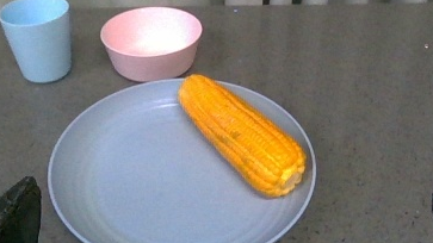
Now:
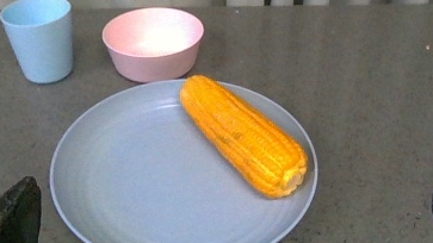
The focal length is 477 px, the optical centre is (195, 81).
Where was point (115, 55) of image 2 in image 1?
[113, 54]
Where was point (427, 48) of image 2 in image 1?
[426, 47]
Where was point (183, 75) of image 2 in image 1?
[181, 74]
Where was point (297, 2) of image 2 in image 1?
[296, 2]
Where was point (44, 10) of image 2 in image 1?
[42, 9]
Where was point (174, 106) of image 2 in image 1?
[173, 105]
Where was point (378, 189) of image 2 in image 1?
[377, 188]
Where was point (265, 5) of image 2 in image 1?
[263, 4]
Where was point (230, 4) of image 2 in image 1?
[229, 3]
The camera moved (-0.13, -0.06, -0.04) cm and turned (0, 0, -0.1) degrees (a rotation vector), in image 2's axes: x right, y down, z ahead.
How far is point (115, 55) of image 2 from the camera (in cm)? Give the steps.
Match in image 1: (113, 54)
Lens distortion: small
Without the rotation = (113, 54) rotated by (0, 0, 0.1) degrees = (113, 54)
Disparity in x = 113 - 115 = -2 px, too small to triangulate
Depth by eye: about 53.7 cm
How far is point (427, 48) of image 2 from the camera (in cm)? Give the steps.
Match in image 1: (426, 47)
Lens distortion: small
Without the rotation = (426, 47) rotated by (0, 0, 0.1) degrees = (426, 47)
Disparity in x = 426 - 427 = -1 px, too small to triangulate
Depth by eye: about 62.0 cm
